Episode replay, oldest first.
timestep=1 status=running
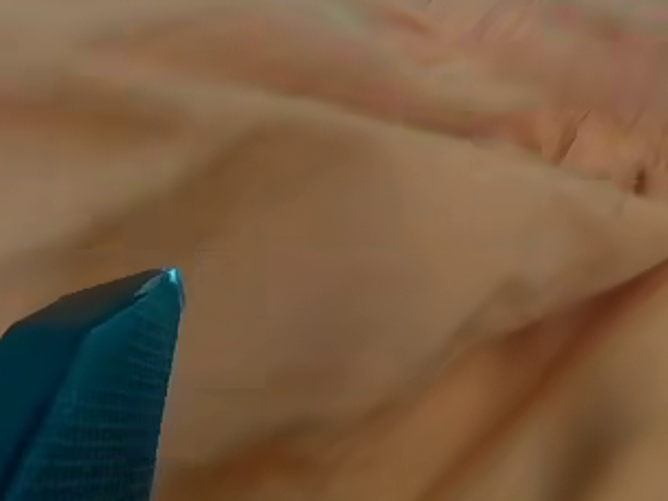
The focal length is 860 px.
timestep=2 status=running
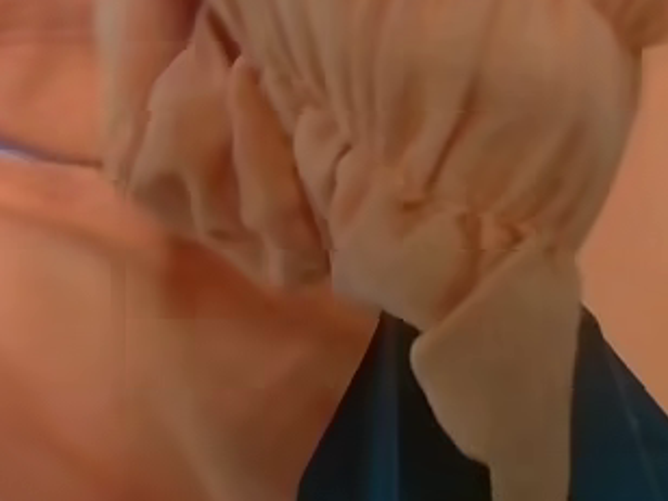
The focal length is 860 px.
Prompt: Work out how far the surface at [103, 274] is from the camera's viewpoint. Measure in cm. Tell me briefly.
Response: 10.1 cm or so.

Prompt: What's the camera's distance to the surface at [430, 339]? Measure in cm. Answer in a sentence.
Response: I'd estimate 6.3 cm.

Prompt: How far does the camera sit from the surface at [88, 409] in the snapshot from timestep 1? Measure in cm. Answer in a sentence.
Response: I'd say 7.7 cm.

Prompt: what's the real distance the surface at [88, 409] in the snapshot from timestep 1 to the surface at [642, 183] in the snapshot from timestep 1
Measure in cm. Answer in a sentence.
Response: It comes to 13.8 cm.

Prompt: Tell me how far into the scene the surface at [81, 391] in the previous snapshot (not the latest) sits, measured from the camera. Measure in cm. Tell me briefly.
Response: About 7.5 cm.

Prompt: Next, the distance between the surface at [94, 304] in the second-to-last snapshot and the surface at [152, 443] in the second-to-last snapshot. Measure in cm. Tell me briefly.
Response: Straight line: 2.1 cm.

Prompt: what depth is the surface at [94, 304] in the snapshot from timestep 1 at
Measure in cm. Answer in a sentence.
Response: I'd say 8.7 cm.

